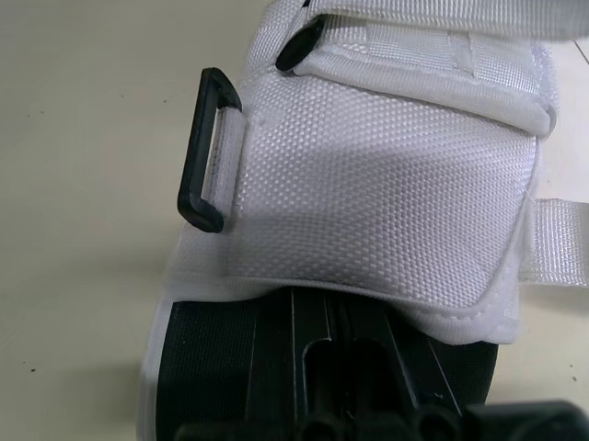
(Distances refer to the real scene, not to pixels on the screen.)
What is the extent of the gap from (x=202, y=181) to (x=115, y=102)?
13.4 centimetres

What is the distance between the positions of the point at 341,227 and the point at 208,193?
2.8cm

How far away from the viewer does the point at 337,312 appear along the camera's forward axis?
6.5 cm

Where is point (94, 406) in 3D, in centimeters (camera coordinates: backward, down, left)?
(-11.9, 6.1, 6.7)

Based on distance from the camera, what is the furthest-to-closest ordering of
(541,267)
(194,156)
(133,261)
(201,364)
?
(133,261) > (541,267) > (201,364) > (194,156)

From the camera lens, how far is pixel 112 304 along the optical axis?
0.13 m

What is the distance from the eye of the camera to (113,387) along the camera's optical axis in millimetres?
123

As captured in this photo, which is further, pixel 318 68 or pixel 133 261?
pixel 133 261

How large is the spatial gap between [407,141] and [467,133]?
0.02 meters

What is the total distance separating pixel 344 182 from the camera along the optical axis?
0.07 meters

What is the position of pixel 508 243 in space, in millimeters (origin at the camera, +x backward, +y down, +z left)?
(-83, 5, -50)

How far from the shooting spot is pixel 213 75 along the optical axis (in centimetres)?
7.4

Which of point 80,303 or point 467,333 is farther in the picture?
point 80,303

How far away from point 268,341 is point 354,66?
0.200 feet

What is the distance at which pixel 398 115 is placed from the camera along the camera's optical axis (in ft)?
0.26

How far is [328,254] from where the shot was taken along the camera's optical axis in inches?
2.74

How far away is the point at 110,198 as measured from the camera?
0.15 metres

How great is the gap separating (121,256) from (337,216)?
0.11 metres

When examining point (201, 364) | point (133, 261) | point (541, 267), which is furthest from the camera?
point (133, 261)

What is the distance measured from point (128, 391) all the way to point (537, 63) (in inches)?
6.30

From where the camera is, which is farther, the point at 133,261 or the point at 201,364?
the point at 133,261

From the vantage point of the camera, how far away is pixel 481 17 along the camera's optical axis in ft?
0.27

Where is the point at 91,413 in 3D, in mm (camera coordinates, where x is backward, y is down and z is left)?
(-118, 63, 67)
